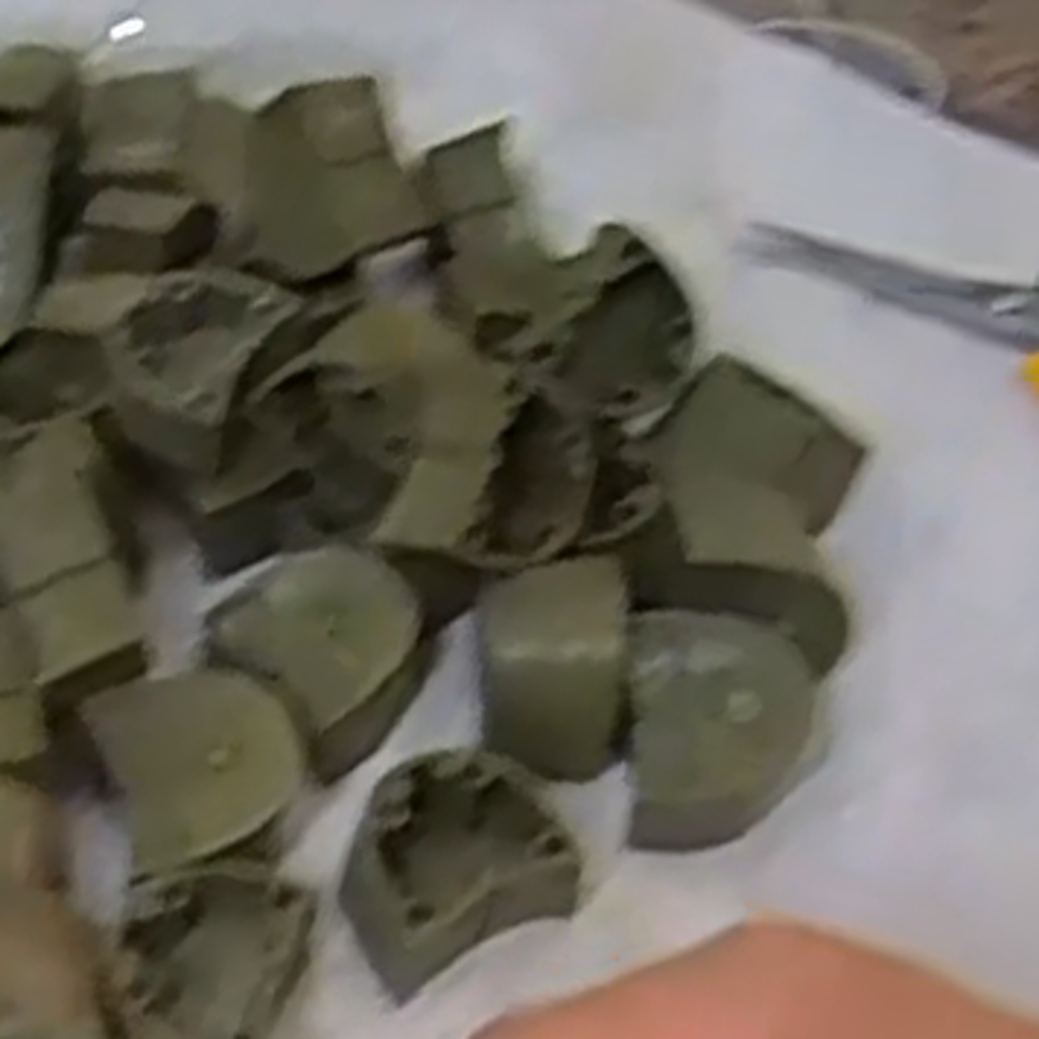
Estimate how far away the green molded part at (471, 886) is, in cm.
44.9
